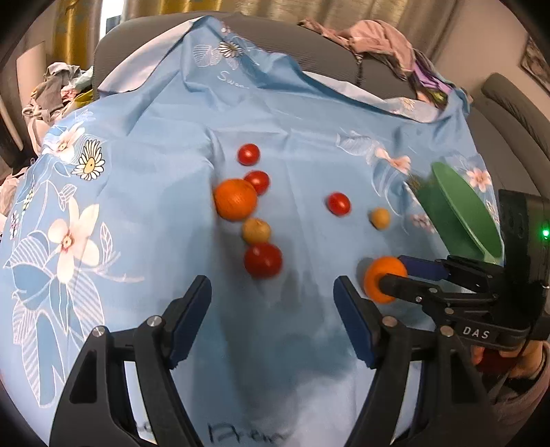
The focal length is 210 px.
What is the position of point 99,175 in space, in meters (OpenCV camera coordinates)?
(-0.209, -0.059, 0.180)

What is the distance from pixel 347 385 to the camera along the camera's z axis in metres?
0.129

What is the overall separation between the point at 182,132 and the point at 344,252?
232 millimetres

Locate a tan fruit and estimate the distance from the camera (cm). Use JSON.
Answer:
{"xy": [255, 230], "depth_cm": 17.8}

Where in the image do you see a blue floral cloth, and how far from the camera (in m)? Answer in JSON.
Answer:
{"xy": [164, 206], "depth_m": 0.182}

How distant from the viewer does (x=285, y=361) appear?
0.443 feet

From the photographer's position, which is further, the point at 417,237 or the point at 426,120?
the point at 426,120

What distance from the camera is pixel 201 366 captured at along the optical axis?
11.7cm

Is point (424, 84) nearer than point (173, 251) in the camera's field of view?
No

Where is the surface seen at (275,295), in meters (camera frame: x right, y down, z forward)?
(0.000, 0.059, 0.169)

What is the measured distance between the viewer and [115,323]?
0.375ft

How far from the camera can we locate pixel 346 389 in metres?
0.126

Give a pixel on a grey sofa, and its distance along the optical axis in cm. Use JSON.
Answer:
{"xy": [343, 58], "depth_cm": 45.4}

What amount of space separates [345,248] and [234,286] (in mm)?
124

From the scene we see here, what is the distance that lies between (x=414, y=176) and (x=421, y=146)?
0.279 meters

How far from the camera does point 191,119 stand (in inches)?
10.87

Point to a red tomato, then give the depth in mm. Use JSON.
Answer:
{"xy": [263, 259], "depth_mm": 161}

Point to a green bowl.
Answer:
[461,213]

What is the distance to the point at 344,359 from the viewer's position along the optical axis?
143 millimetres

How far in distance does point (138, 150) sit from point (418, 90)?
88.1 centimetres

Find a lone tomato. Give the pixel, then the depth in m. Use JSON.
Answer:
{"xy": [338, 204], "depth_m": 0.231}

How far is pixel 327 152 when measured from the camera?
0.974ft

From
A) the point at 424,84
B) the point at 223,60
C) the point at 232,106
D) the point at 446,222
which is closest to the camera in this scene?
the point at 446,222
